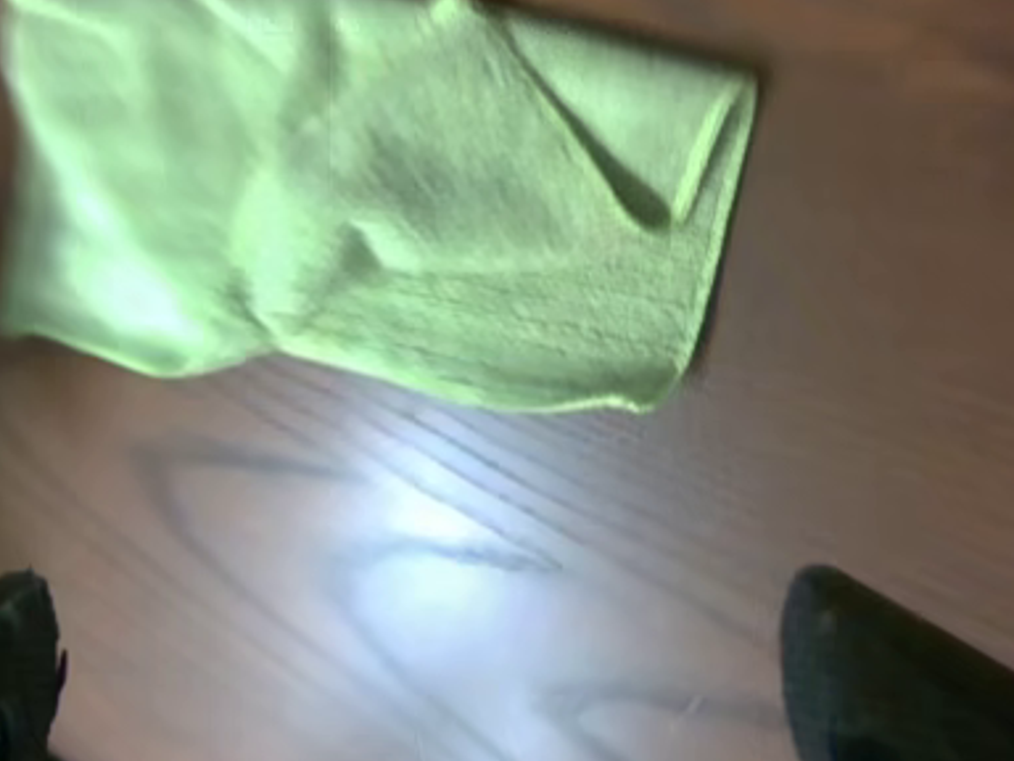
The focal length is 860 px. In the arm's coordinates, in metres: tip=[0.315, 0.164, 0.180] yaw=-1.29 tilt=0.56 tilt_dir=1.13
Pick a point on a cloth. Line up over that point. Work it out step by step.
Cloth: at (389, 183)
Going straight down, the gripper lands at: (669, 396)
Offset right in the picture ≈ -0.098 m
Offset up in the picture ≈ 0.069 m
Picture right, in the arm's axes = (cos(yaw), sin(yaw)) = (cos(-1.29), sin(-1.29)) = (0.277, -0.961)
Picture up, in the arm's axes = (-sin(yaw), cos(yaw)) = (0.961, 0.277)
Move = offset right · picture right + offset up · picture up = -0.098 · (0.277, -0.961) + 0.069 · (0.961, 0.277) = (0.039, 0.113) m
Goal = tip + move = (0.315, 0.164) + (0.039, 0.113) = (0.354, 0.277) m
Length of the move = √(0.039² + 0.113²) = 0.120 m
Lined up before moving (within 0.02 m)? 0.120 ≥ 0.02, so no
